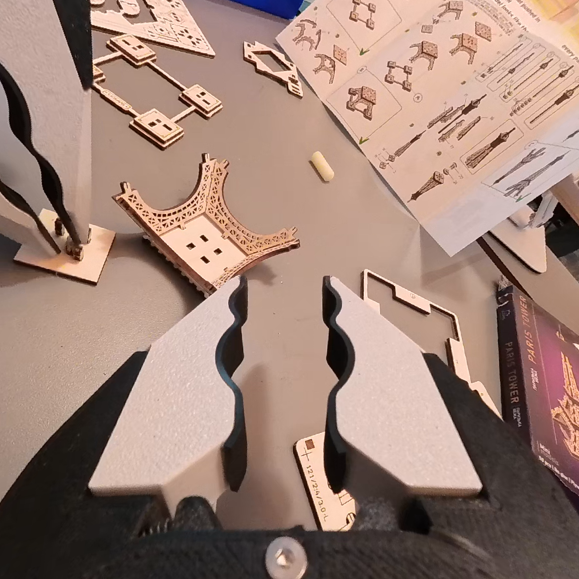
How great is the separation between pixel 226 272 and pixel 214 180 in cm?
5.7

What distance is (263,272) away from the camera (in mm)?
216

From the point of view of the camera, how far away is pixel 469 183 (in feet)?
1.08

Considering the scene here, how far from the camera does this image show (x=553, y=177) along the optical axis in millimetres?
255

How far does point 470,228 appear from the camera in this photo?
281 mm

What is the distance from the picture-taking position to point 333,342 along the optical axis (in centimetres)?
10.4

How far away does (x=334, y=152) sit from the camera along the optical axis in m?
0.34

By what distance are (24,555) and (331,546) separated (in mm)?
46

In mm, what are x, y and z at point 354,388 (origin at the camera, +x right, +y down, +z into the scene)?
(15, 23, 81)

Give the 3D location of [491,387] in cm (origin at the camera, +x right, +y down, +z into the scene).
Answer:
(14.9, 7.3, 26.2)

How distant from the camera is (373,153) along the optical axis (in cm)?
36.5

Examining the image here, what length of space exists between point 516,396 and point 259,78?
1.139 feet

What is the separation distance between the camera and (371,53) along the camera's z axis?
38.3 cm

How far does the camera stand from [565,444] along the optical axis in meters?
0.23

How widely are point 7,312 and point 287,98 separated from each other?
311 millimetres

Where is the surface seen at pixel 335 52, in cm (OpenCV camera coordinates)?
(4.7, -24.4, 38.8)

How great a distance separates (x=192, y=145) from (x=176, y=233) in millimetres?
85
